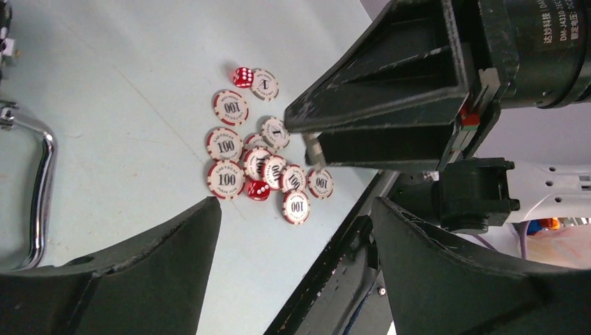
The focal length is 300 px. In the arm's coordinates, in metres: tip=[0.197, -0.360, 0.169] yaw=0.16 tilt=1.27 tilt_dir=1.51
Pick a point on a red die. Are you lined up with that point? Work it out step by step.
Red die: pixel (257, 188)
Going straight down, the gripper lands at: (191, 232)
Offset right in the picture ≈ 0.058 m
Offset up in the picture ≈ 0.047 m
Picture right, in the arm's axes = (cos(yaw), sin(yaw)) = (cos(0.16), sin(0.16)) = (0.987, 0.159)
Picture up, in the arm's axes = (-sin(yaw), cos(yaw)) = (-0.159, 0.987)
Move = offset right · picture right + offset up · picture up = 0.058 · (0.987, 0.159) + 0.047 · (-0.159, 0.987) = (0.050, 0.056) m
Goal = tip + move = (0.197, -0.360) + (0.050, 0.056) = (0.247, -0.304) m
Distance to move = √(0.050² + 0.056²) = 0.075 m
Lined up (within 0.02 m)? 0.075 ≥ 0.02, so no
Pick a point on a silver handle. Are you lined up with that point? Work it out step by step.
Silver handle: pixel (13, 118)
Going straight down, the gripper lands at: (191, 232)
Offset right in the picture ≈ -0.133 m
Offset up in the picture ≈ 0.063 m
Picture right, in the arm's axes = (cos(yaw), sin(yaw)) = (cos(0.16), sin(0.16)) = (0.987, 0.159)
Picture up, in the arm's axes = (-sin(yaw), cos(yaw)) = (-0.159, 0.987)
Move = offset right · picture right + offset up · picture up = -0.133 · (0.987, 0.159) + 0.063 · (-0.159, 0.987) = (-0.141, 0.041) m
Goal = tip + move = (0.197, -0.360) + (-0.141, 0.041) = (0.056, -0.319) m
Distance to move = √((-0.141)² + 0.041²) = 0.147 m
Lined up (within 0.02 m)? 0.147 ≥ 0.02, so no
